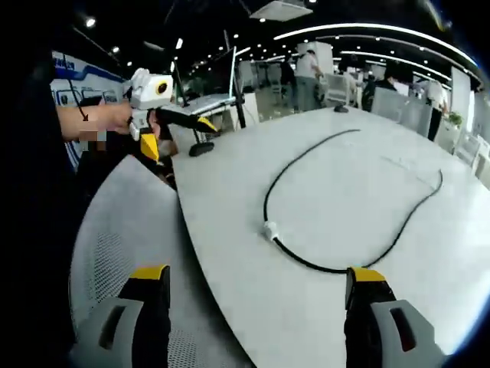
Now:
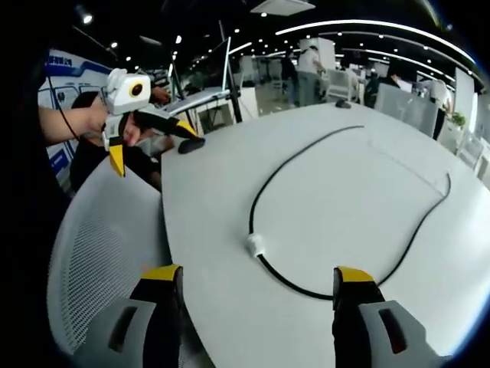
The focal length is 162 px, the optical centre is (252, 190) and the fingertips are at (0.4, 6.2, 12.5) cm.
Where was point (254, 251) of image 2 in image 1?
[270, 235]
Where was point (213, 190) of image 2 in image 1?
[227, 186]
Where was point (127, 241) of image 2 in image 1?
[148, 237]
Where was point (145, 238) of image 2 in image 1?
[166, 232]
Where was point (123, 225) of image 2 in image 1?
[143, 221]
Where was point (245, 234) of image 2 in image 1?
[261, 222]
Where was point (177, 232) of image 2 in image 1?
[196, 224]
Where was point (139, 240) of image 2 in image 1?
[160, 233]
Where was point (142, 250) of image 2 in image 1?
[164, 243]
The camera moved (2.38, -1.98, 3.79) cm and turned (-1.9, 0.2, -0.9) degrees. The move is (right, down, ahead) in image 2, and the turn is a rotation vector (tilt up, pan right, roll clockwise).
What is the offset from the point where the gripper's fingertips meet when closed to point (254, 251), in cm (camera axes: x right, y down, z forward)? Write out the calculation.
In image 1: (270, 235)
Lens distortion: too large to triangulate
Depth ≈ 20.4 cm
Right of the camera ≈ 0.3 cm
Down from the camera ≈ 8.0 cm
Offset = (right, down, depth) - fingertips = (0.3, 8.0, 20.4) - (0.4, 6.2, 12.5) = (-0.1, 1.8, 7.9) cm
Between the fingers? no
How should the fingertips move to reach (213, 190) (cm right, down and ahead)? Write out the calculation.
In image 1: (227, 186)
Lens distortion: too large to triangulate
Depth ≈ 33.3 cm
Right of the camera ≈ -8.2 cm
Down from the camera ≈ 0.0 cm
Offset = (right, down, depth) - fingertips = (-8.2, 0.0, 33.3) - (0.4, 6.2, 12.5) = (-8.6, -6.2, 20.8) cm
Between the fingers? no
